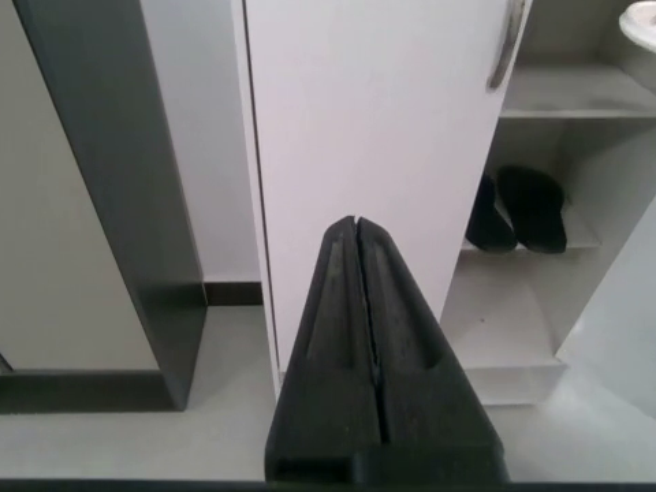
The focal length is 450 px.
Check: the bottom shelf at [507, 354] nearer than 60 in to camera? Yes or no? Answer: yes
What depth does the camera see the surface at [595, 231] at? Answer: Maybe 26.8 in.
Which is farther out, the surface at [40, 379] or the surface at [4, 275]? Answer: Farther: the surface at [40, 379]
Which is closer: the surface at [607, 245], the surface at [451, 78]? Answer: The surface at [451, 78] sits closer.
